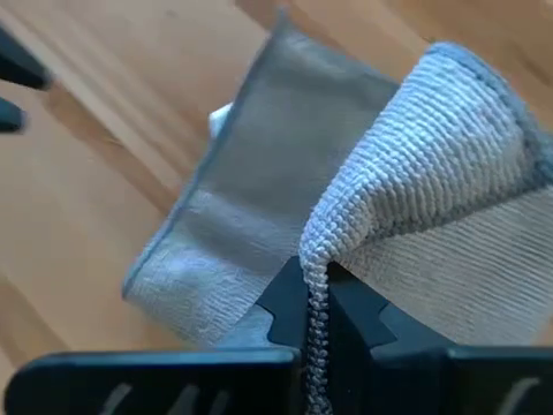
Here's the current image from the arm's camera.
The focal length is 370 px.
At which pixel can you see the towel, and how far away, in cm? (214, 242), 17.8 centimeters
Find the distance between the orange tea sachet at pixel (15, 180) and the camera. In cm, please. I can't find the orange tea sachet in this picture.
